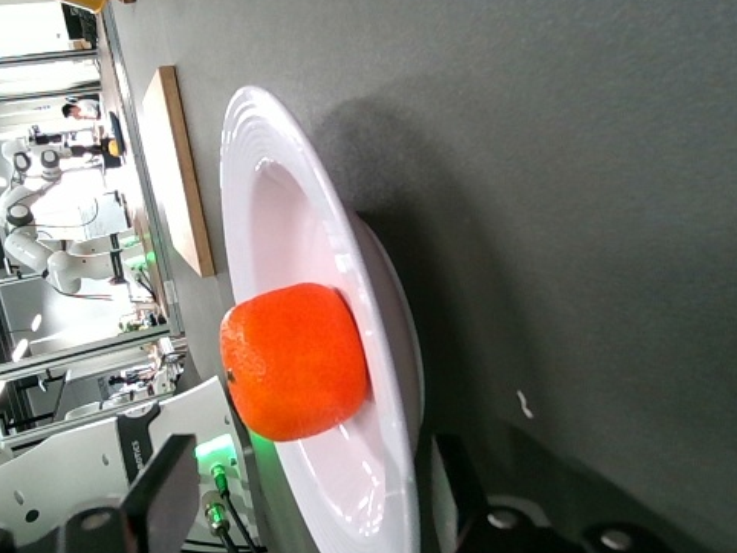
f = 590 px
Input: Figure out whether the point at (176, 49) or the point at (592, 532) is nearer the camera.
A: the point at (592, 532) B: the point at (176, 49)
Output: A
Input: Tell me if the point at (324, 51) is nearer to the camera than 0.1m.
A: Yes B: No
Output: B
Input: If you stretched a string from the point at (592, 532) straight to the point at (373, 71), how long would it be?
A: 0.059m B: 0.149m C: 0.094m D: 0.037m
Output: B
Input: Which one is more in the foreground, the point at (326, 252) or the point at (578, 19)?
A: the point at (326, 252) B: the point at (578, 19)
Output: B
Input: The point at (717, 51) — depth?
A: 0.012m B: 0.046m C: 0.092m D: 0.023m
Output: C
